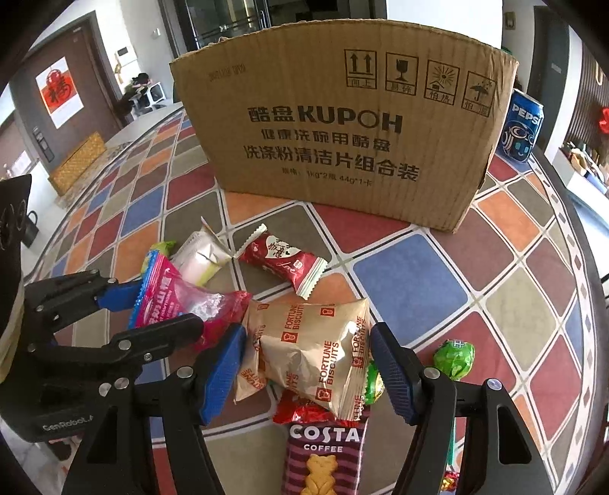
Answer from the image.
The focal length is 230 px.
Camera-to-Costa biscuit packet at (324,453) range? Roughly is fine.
9 cm
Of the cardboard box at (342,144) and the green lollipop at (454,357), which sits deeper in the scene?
the cardboard box
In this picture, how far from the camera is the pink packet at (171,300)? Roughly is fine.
12 cm
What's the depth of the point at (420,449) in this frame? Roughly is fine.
4 cm
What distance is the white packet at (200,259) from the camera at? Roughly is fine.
15 cm
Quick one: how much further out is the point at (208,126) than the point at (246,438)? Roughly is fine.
5 cm
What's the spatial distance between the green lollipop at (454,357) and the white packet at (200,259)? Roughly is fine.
17 cm
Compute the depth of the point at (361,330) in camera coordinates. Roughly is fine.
11 cm
